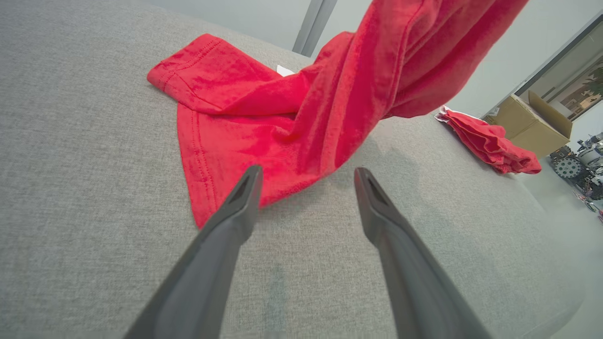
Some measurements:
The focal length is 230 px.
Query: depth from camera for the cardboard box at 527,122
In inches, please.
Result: Looks like 36.1in.
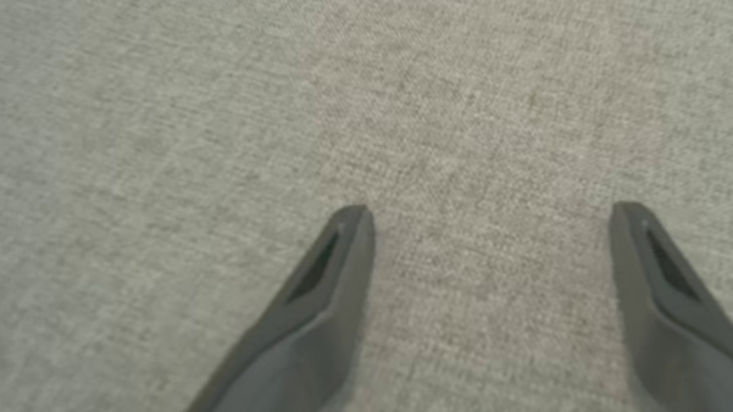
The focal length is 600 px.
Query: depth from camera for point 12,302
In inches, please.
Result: Looks like 4.0in.
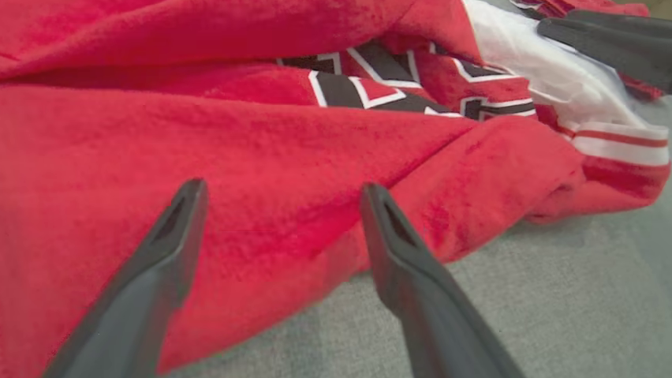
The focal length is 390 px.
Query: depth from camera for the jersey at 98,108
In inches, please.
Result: Looks like 4.4in.
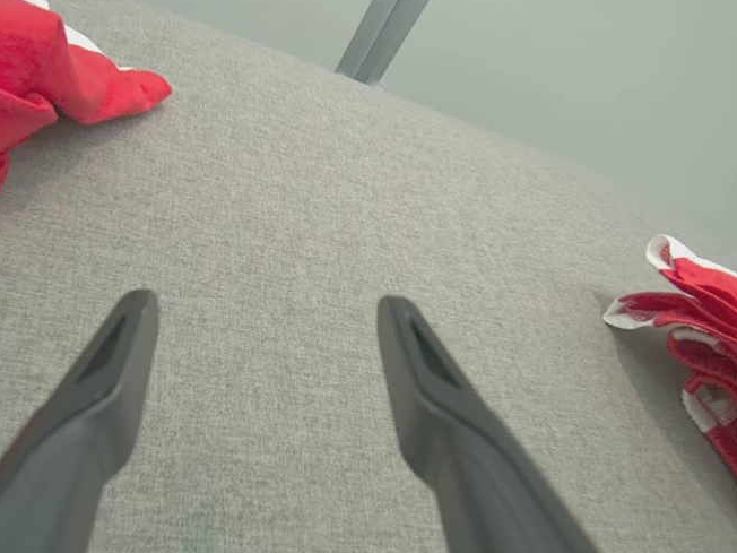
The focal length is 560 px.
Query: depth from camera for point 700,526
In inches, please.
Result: Looks like 10.1in.
